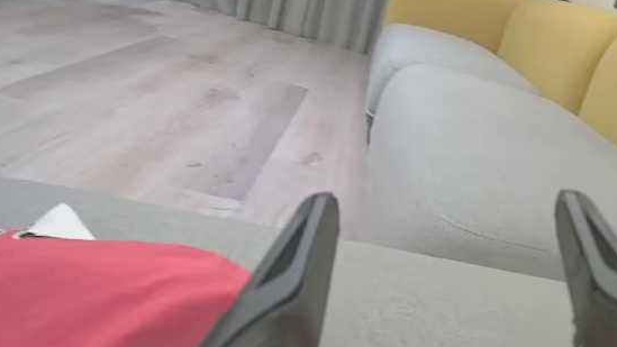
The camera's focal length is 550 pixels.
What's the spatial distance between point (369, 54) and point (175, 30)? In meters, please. About 1.22 meters
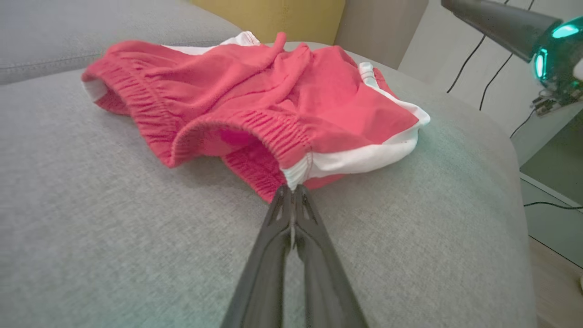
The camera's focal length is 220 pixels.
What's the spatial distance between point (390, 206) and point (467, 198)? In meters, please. About 0.09 meters
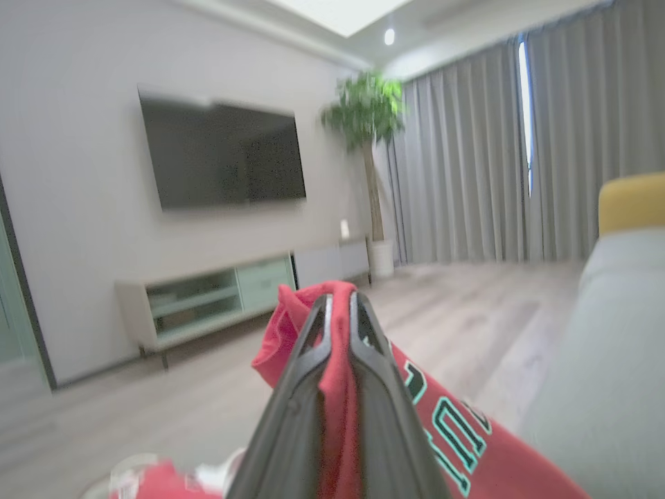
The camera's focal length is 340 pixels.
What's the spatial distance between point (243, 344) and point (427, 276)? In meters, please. About 1.82 meters
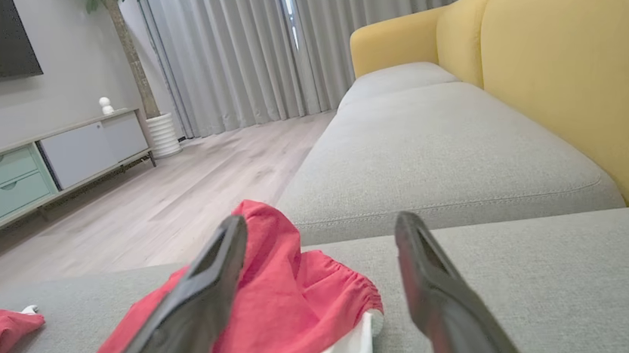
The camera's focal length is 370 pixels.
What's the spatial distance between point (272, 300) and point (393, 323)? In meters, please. About 0.10 meters
